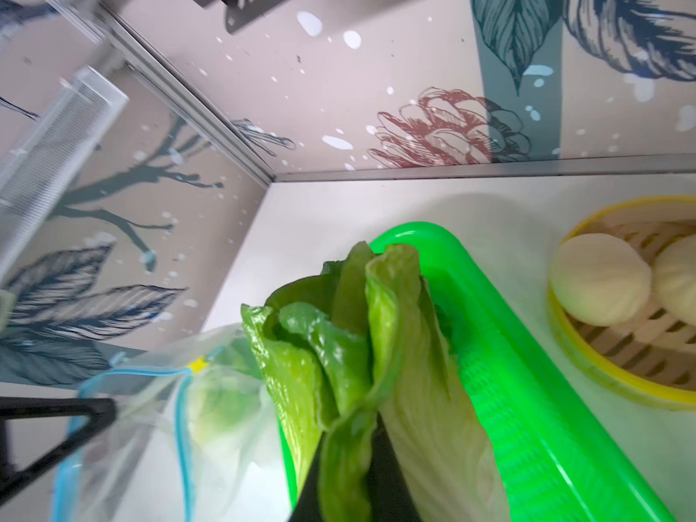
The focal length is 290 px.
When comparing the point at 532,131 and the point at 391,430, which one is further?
the point at 532,131

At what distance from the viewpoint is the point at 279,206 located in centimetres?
67.6

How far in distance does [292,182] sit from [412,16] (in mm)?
421

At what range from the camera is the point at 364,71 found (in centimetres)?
42.7

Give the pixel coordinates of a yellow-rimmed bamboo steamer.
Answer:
(610,384)

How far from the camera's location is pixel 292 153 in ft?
2.19

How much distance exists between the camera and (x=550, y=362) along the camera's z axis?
226 millimetres

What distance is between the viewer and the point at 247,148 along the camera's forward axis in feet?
2.32

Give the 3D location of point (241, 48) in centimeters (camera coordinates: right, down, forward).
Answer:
(-17.2, -32.1, 47.1)

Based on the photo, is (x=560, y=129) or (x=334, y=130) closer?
(x=560, y=129)

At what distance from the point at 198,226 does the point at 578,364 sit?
2.328 ft

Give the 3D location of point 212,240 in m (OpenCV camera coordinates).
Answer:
(-0.324, -0.046, 0.704)

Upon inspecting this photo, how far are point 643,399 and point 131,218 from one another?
30.46 inches

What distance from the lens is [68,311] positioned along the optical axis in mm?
522

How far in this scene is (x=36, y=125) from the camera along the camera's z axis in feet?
1.39

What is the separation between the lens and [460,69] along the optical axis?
14.64 inches

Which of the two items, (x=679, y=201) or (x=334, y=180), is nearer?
(x=679, y=201)

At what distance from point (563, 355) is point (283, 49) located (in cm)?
52.8
